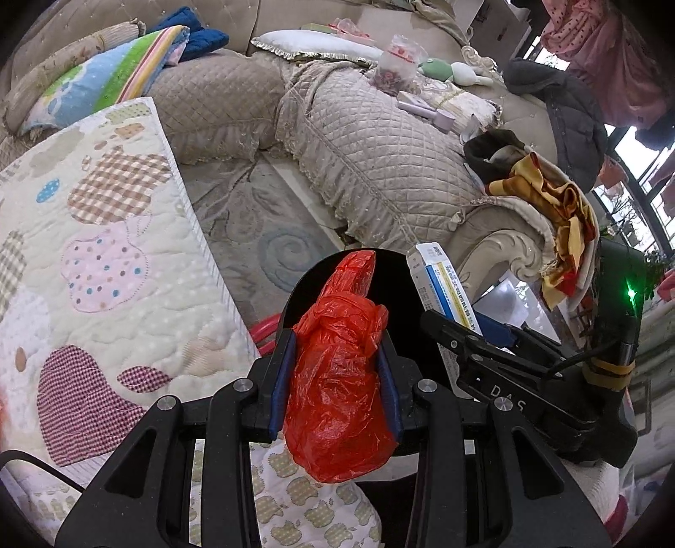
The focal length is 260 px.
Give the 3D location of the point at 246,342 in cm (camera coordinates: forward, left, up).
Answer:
(16.9, 6.1, -4.6)

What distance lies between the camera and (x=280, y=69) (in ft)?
2.821

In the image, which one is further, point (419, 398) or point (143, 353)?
point (143, 353)

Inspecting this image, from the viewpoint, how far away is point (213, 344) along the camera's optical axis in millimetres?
156

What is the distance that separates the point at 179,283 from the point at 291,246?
2.196 ft

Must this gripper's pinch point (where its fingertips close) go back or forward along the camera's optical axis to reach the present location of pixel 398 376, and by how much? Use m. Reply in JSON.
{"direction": "back", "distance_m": 0.044}

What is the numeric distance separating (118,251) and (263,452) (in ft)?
0.617

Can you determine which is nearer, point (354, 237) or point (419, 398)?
point (419, 398)

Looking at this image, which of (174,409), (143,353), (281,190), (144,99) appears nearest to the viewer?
(174,409)

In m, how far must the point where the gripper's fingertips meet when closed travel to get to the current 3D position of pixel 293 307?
0.083

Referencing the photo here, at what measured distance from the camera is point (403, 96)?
769 mm

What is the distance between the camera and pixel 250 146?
94.1cm

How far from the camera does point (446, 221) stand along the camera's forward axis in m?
0.569

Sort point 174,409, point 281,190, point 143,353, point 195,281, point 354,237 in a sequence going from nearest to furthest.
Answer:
point 174,409, point 143,353, point 195,281, point 354,237, point 281,190

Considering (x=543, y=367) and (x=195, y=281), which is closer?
(x=543, y=367)

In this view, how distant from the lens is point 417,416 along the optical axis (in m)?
0.070

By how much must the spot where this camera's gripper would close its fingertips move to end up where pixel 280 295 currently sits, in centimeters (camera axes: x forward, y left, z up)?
(60.4, 15.3, -2.1)

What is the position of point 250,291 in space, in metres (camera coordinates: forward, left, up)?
(0.710, 0.237, -0.043)

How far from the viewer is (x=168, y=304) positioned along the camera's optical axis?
0.513 feet

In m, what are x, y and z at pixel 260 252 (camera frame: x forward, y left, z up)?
(0.782, 0.228, 0.073)

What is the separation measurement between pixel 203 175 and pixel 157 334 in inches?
36.42

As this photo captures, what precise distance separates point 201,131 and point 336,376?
1012mm

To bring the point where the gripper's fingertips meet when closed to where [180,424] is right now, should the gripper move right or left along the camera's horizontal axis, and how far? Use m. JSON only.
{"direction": "left", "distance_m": 0.048}

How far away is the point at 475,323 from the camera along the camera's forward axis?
0.597ft

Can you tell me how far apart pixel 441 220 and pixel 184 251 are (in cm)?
55.2

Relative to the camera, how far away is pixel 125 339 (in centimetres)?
13.2

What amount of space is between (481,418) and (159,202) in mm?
272
